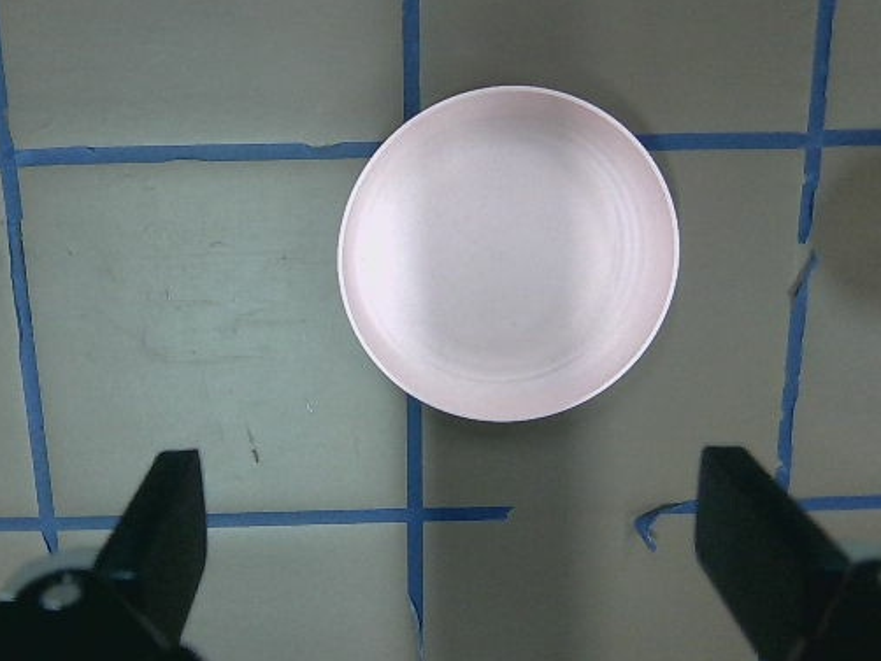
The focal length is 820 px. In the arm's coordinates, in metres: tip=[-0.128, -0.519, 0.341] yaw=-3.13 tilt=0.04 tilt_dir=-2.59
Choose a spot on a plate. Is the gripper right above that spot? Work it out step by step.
Plate: at (509, 244)
Spot straight below the gripper: (404, 230)
Gap right in the picture ≈ 0.062 m
Gap up in the picture ≈ -0.011 m
Picture right, in the arm's axes = (cos(yaw), sin(yaw)) = (cos(-3.13), sin(-3.13)) = (-1.000, -0.012)
Picture up, in the arm's axes = (-sin(yaw), cos(yaw)) = (0.012, -1.000)
Move = gap right × picture right + gap up × picture up = 0.062 × (-1.000, -0.012) + (-0.011) × (0.012, -1.000) = (-0.062, 0.010) m
New position = tip + move = (-0.128, -0.519) + (-0.062, 0.010) = (-0.190, -0.509) m
Distance to move = √((-0.062)² + 0.010²) = 0.063 m
Lined up (within 0.02 m)? 0.063 ≥ 0.02, so no
